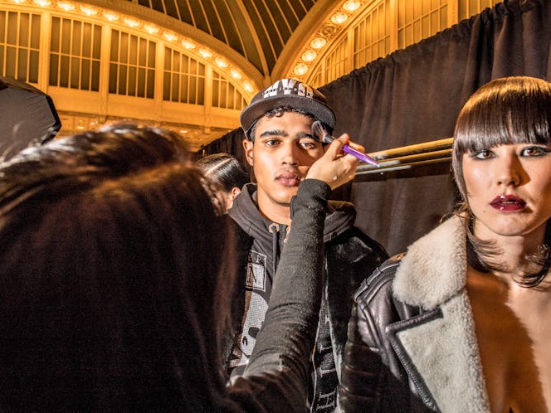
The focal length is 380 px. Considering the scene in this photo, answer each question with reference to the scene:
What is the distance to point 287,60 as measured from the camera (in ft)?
25.4

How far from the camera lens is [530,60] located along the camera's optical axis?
1792 millimetres

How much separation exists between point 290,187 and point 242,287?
373 millimetres

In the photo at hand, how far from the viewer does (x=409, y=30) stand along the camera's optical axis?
507 cm

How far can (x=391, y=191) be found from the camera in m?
2.65

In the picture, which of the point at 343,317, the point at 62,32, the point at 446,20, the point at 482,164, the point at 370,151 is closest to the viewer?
the point at 482,164

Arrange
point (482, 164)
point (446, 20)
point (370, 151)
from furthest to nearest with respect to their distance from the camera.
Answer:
point (446, 20) → point (370, 151) → point (482, 164)

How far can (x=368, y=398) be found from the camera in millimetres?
1006

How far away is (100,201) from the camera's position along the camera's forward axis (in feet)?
1.31

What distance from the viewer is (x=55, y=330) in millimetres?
364

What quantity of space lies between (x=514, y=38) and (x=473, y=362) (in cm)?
175

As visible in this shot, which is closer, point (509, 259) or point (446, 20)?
point (509, 259)

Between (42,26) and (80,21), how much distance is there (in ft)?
2.20

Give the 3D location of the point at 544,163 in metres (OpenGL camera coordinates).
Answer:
(0.65, 0.10, -0.88)

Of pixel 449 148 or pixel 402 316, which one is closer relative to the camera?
pixel 402 316

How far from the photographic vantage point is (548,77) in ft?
5.55

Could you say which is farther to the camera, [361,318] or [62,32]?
[62,32]

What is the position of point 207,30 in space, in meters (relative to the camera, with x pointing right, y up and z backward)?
(-1.46, 3.82, -8.21)

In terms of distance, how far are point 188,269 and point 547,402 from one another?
3.27ft

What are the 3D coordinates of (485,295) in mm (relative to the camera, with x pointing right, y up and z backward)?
(593, -252, -1039)

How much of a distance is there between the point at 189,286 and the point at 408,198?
7.24 ft

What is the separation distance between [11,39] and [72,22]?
1.11 metres

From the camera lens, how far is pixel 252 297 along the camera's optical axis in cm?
119
